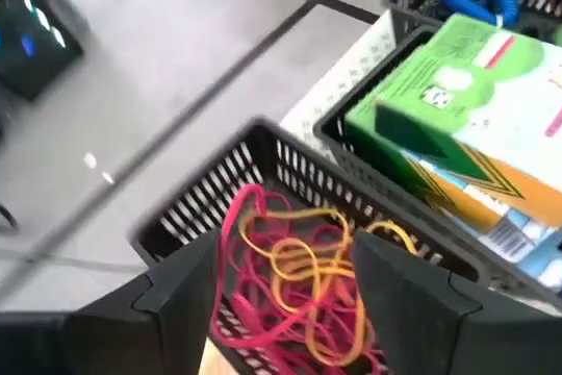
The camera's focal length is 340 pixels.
- how much to move the arm left or right and up or down so it lines up with the box at 482,108
Round it.
- 9 centimetres to the right, 4 centimetres up.
- Compute the depth of the black basket at 262,157 in camera coordinates. Round it.
- Approx. 23 centimetres.
- How much further along its pointing direction must the tool tip go to reach the level of the box at 482,108? Round it.
- Approx. 6 centimetres.
